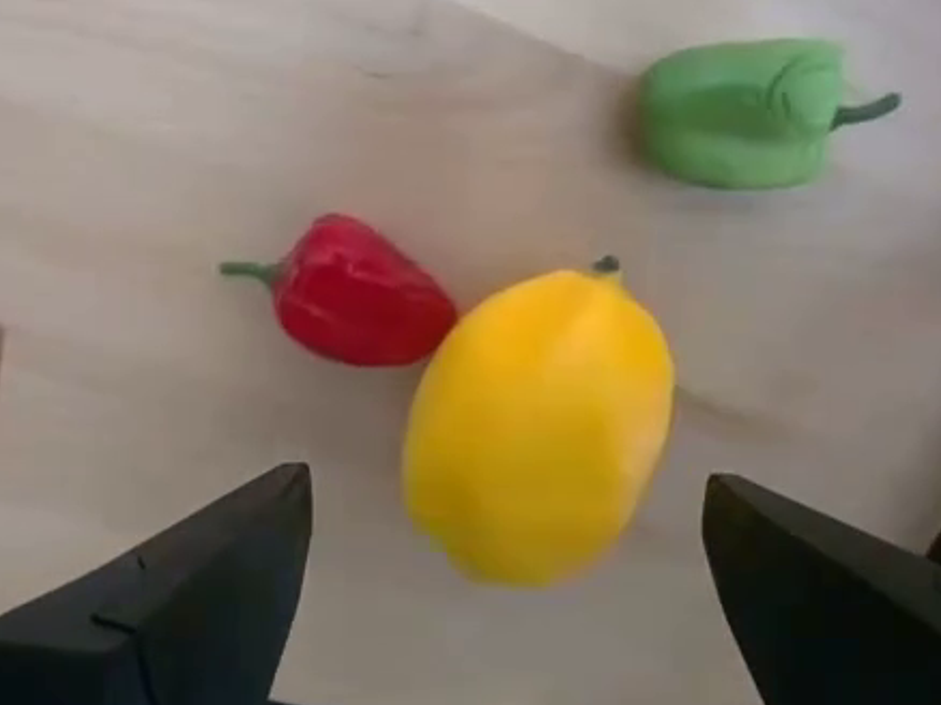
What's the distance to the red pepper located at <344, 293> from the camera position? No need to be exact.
Looks like 13 centimeters.
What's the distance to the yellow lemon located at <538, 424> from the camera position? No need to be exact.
Looks like 12 centimeters.
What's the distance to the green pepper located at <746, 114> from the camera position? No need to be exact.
Looks like 12 centimeters.
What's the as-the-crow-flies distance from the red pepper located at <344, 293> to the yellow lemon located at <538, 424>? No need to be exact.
Straight line: 4 centimeters.
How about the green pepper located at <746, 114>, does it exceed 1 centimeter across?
Yep.
